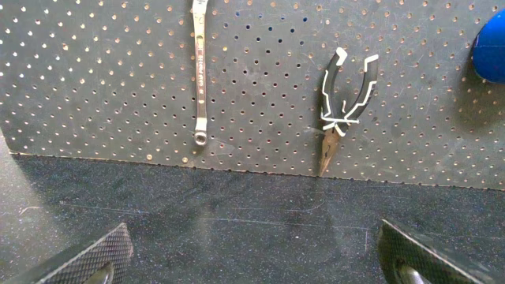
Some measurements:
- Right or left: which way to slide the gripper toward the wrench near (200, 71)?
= left
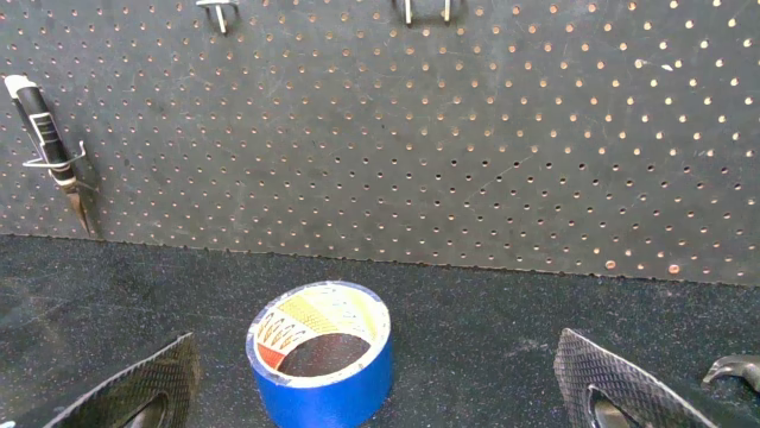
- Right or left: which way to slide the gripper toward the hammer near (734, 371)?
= right
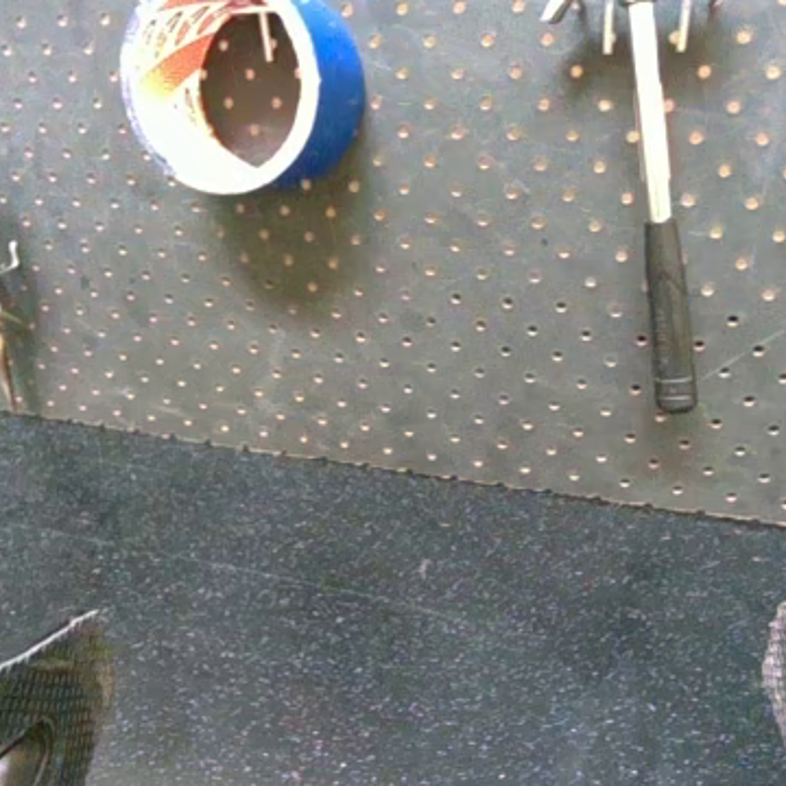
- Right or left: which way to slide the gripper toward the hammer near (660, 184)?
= right
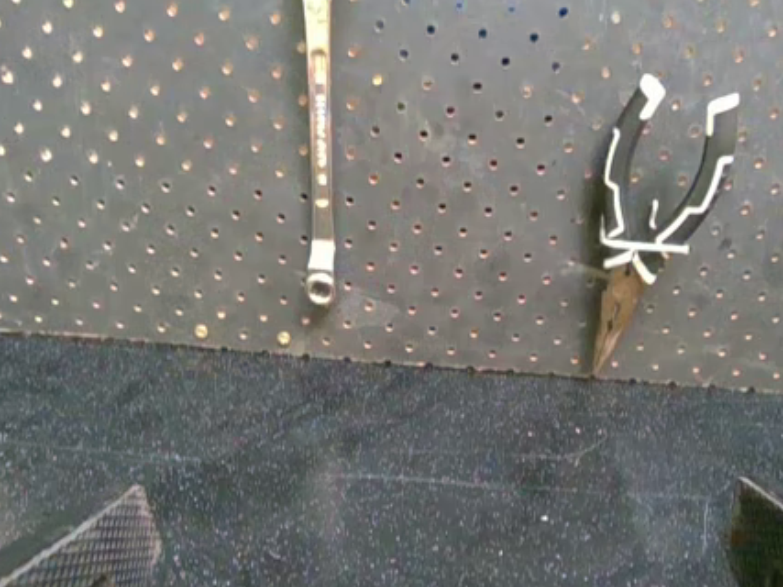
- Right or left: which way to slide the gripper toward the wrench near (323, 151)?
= left
